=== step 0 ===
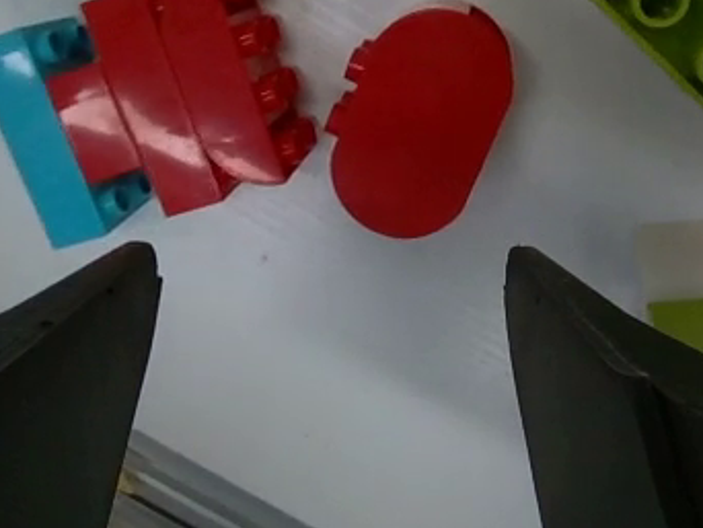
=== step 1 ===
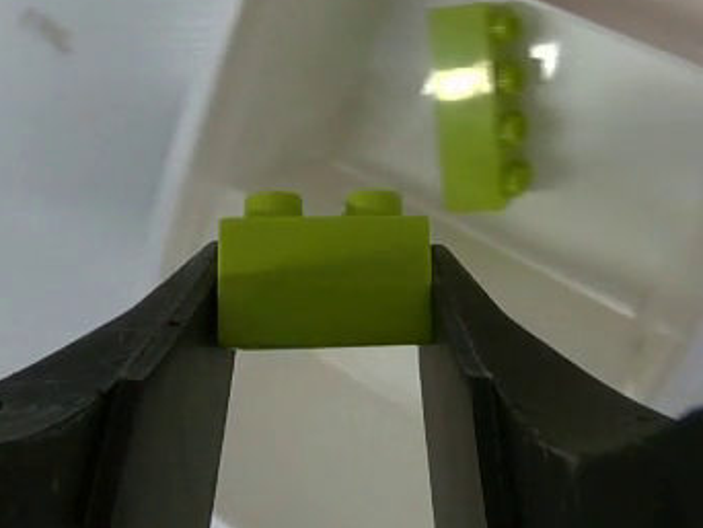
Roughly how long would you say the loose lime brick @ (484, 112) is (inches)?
2.5 in

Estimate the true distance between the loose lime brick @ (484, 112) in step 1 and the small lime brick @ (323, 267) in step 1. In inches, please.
5.4 in

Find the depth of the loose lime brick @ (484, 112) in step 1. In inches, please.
9.7 in

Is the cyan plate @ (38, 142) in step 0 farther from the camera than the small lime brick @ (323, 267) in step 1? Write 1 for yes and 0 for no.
1

